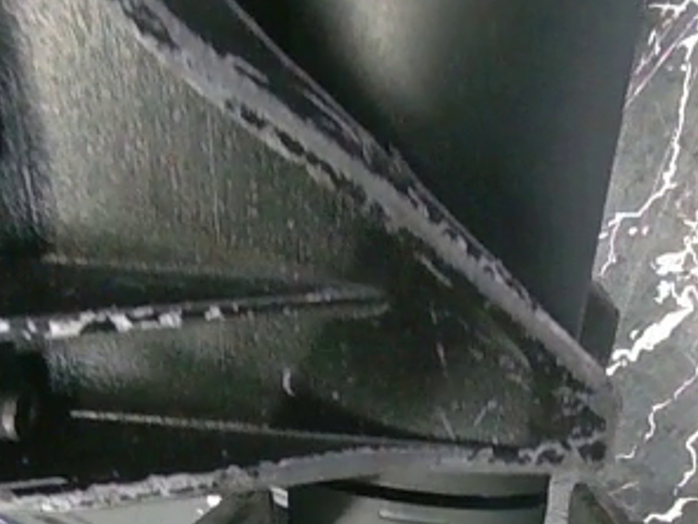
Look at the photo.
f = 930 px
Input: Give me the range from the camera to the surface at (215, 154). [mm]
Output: The surface at (215, 154) sits about 100 millimeters away.
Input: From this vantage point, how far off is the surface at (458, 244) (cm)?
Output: Estimated at 10 centimeters.
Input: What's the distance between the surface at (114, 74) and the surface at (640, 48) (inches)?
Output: ~7 inches
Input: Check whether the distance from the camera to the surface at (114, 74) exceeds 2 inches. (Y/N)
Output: Y
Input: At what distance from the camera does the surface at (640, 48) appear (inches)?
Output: About 10 inches from the camera.
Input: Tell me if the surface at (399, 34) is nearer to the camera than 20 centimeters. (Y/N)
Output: Y
